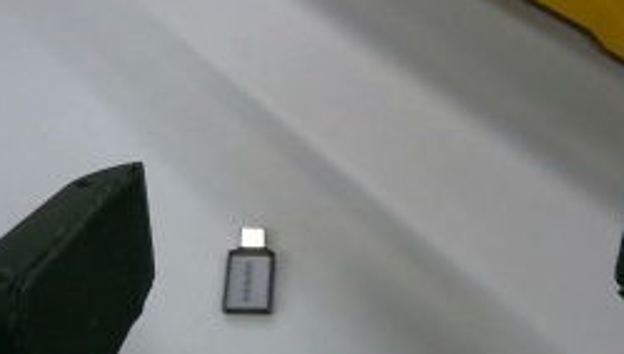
(1) Depth order question: does the small grey metal USB adapter come after the surface at (303, 130) going away from the camera? Write 1 for yes and 0 for no. Write "can't see it" for anything that's not in the picture.
Solution: 0
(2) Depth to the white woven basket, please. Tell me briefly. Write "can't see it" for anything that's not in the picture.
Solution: can't see it
(3) From the camera's viewpoint, is the surface at (133, 228) closer in than the surface at (26, 118)? Write 1 for yes and 0 for no.
Solution: 1
